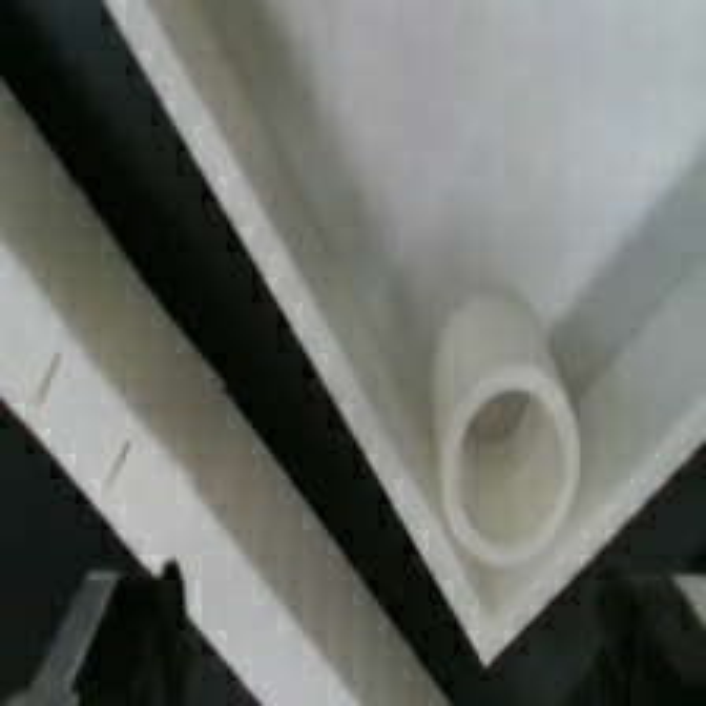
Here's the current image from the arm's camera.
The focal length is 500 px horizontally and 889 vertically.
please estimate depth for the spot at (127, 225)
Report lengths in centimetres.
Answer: The spot at (127, 225) sits about 13.8 cm away.
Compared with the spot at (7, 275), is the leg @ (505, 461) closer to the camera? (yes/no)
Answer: No
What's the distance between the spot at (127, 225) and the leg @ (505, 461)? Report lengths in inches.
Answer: Around 4.5 in.
